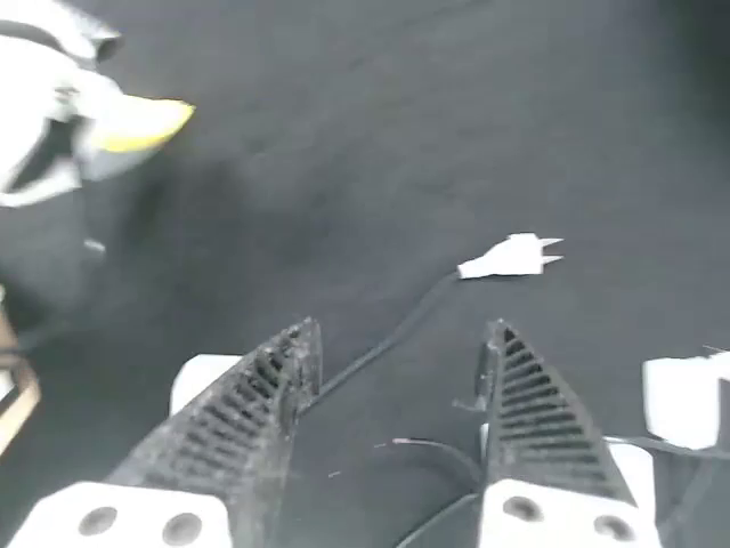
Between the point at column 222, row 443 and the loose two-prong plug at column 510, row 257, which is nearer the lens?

the point at column 222, row 443

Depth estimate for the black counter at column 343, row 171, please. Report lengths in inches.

11.6 inches

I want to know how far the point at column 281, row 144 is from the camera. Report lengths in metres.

0.288 metres

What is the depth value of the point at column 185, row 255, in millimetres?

277 millimetres

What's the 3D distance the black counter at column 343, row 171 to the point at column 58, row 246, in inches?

6.0 inches

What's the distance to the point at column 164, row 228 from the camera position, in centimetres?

27.5 centimetres

